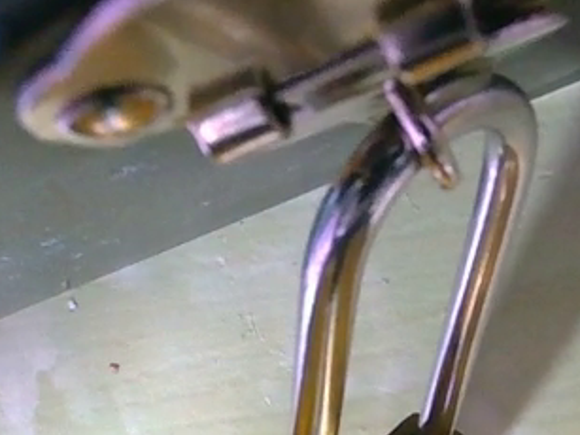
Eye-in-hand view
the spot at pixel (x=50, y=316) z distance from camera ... 136 millimeters
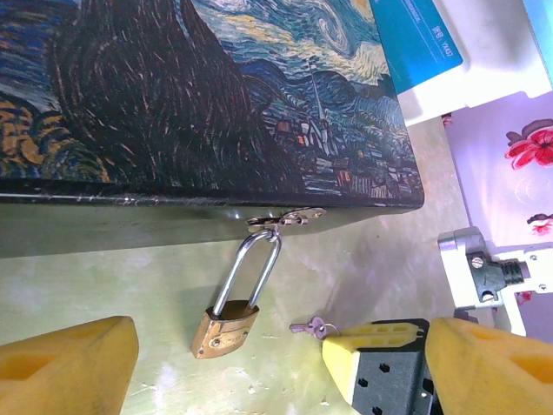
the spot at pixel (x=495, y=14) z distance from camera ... 246 millimeters
